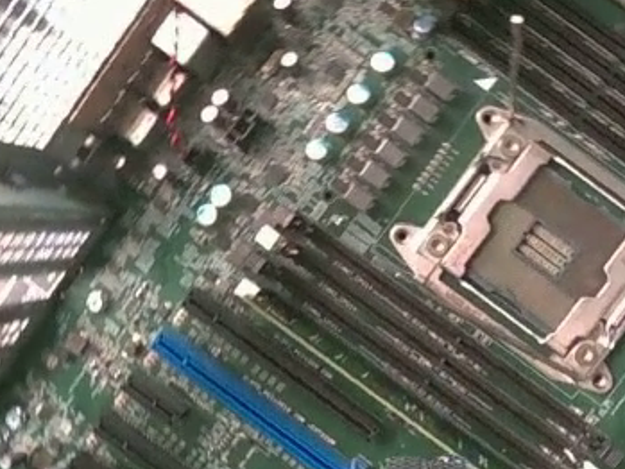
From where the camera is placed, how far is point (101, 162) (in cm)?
27.9

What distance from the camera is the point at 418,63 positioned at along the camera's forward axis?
10.67 inches

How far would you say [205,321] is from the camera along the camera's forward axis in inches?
10.83

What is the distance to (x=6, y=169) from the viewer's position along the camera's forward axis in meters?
0.240

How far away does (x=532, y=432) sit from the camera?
10.24 inches

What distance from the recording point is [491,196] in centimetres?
26.1

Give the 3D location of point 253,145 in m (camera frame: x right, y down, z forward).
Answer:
(-0.023, -0.035, 0.281)

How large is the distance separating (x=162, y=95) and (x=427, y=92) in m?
0.100

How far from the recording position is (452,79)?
10.58 inches

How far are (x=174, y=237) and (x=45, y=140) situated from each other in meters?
0.061

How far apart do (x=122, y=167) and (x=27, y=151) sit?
4.7cm

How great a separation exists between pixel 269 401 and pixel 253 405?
0.010 meters

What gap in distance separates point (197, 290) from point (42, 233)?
0.198ft

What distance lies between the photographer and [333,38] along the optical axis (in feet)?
0.906

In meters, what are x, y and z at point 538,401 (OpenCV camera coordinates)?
(0.086, 0.064, 0.260)

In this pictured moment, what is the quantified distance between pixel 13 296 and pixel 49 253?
0.062 ft

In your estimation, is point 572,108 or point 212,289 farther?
point 212,289

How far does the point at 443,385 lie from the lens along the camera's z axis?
265 mm

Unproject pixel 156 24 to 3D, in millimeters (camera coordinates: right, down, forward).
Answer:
(-55, -75, 257)

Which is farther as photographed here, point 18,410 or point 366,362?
point 18,410

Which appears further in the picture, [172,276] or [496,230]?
[172,276]
